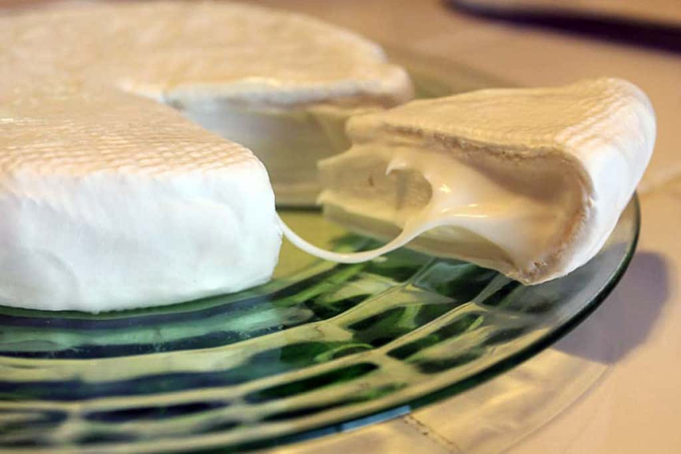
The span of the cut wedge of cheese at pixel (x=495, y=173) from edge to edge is four centimetres.
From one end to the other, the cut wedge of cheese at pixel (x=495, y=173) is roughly six centimetres.
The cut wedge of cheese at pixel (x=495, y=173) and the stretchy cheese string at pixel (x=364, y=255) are three centimetres apart.
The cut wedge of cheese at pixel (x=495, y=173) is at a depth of twenty-three centimetres.
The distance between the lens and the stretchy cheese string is twenty-three centimetres.
